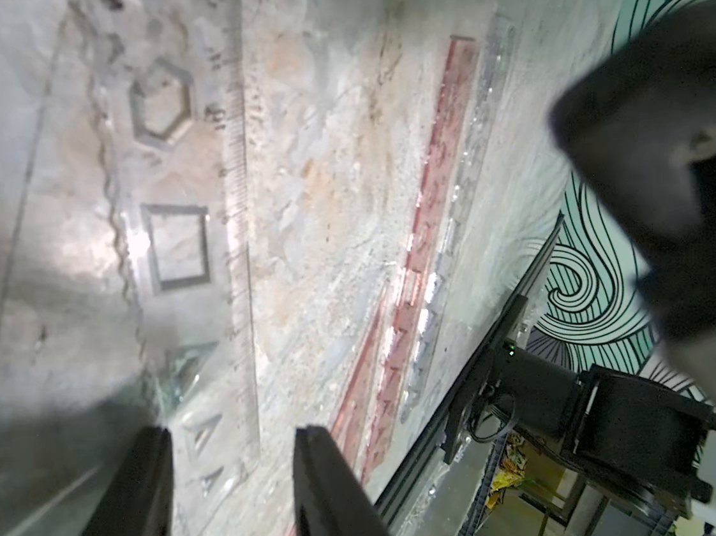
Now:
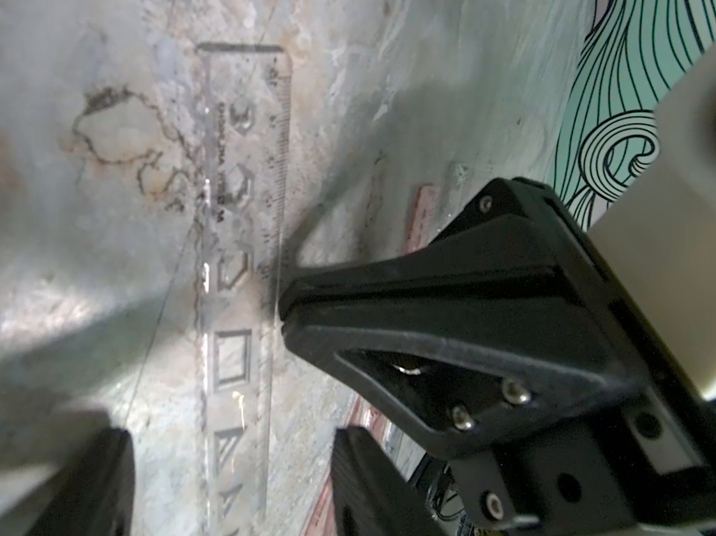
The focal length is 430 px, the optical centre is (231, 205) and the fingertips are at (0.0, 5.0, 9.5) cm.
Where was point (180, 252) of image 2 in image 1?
[51, 61]
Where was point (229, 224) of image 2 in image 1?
[140, 24]
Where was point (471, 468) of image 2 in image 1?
[530, 385]
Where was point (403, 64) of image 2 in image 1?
out of view
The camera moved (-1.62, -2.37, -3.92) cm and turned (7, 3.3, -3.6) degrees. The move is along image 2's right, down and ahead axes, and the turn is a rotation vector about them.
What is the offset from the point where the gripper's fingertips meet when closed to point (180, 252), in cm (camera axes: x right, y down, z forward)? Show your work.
Same point in image 1: (51, 61)
Lens distortion: small
With the camera's turn undone = (51, 61) rotated by (-7, -3.3, 3.6) degrees = (36, 103)
Disparity in y = 103 - 252 = -149 px
Pixels from centre = 103 - 205 = -102 px
Depth = (focal length * move down - pixels from centre * move ahead) / disparity = (430 * (-2.37) - (-102) * (-3.92)) / (-149) = (-1019.1 - 399.84) / (-149) = -1418.94 / (-149) = 9.5 cm
Right of the camera = (x - centre x) * depth / focal length = (180 - 231) * 9.5 / 430 = -1.1 cm
Down from the camera = (y - centre y) * depth / focal length = (252 - 205) * 9.5 / 430 = 1.0 cm
From the fingertips = (right, down, depth) - fingertips = (-1.1, 1.0, 9.5) - (0.0, 5.0, 9.5) = (-1.1, -4.0, 0.0) cm
Is that point where the fingertips would close? no
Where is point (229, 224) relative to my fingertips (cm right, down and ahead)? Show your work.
Same point in image 1: (140, 24)
Lens distortion: small
With the camera's turn undone = (140, 24) rotated by (-7, -3.3, 3.6) degrees = (128, 75)
Disparity in y = 75 - 224 = -149 px
Pixels from centre = 75 - 205 = -130 px
Depth = (focal length * move down - pixels from centre * move ahead) / disparity = (430 * (-2.37) - (-130) * (-3.92)) / (-149) = (-1019.1 - 509.6) / (-149) = -1528.7 / (-149) = 10.3 cm
Right of the camera = (x - centre x) * depth / focal length = (229 - 231) * 10.3 / 430 = 0.0 cm
Down from the camera = (y - centre y) * depth / focal length = (224 - 205) * 10.3 / 430 = 0.5 cm
From the fingertips = (right, down, depth) - fingertips = (0.0, 0.5, 10.3) - (0.0, 5.0, 9.5) = (0.0, -4.5, 0.8) cm
Is that point where the fingertips would close? no
